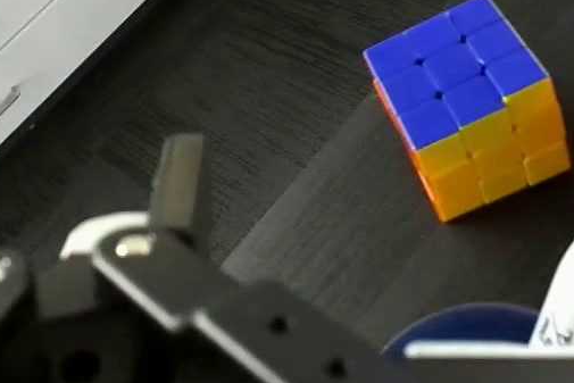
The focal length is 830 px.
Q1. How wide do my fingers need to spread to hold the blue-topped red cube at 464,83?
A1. 6.0 centimeters

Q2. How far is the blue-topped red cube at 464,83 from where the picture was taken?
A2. 32.8 centimeters

